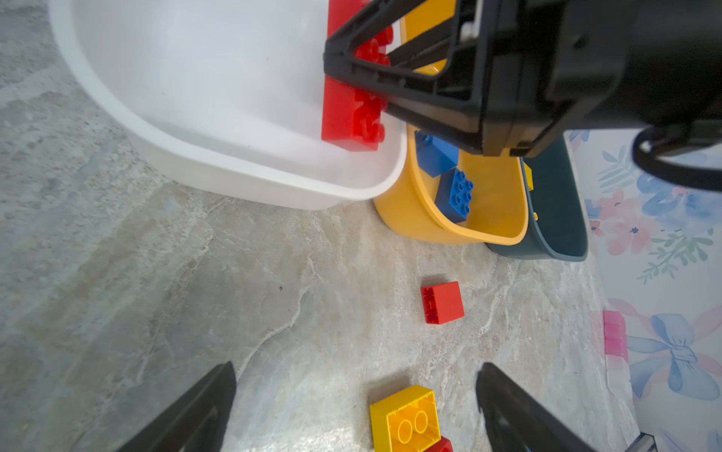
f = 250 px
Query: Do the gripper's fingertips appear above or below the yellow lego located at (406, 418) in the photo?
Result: Above.
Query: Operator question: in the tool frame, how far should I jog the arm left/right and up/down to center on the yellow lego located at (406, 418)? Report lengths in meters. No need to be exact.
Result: Right 0.04 meters; down 0.10 meters.
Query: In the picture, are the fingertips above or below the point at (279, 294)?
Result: Below.
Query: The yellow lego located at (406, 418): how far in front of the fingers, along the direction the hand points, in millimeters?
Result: 41 millimeters.
